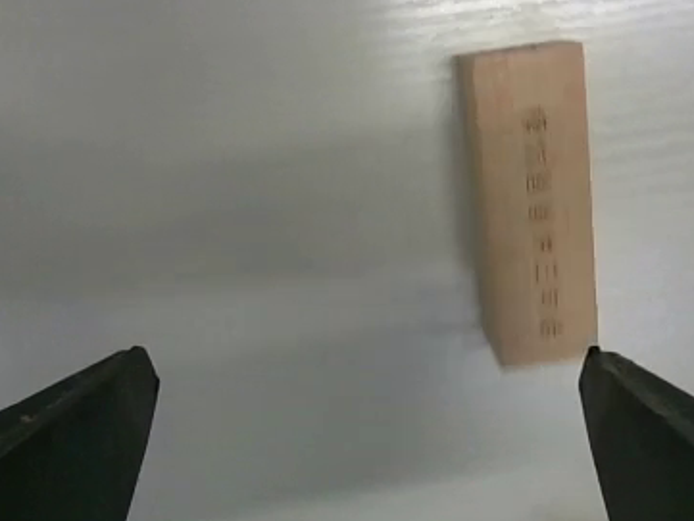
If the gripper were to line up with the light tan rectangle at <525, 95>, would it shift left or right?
right

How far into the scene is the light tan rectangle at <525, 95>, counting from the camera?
approximately 16.4 cm

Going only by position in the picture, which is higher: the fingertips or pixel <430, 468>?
the fingertips

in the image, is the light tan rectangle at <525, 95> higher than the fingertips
yes

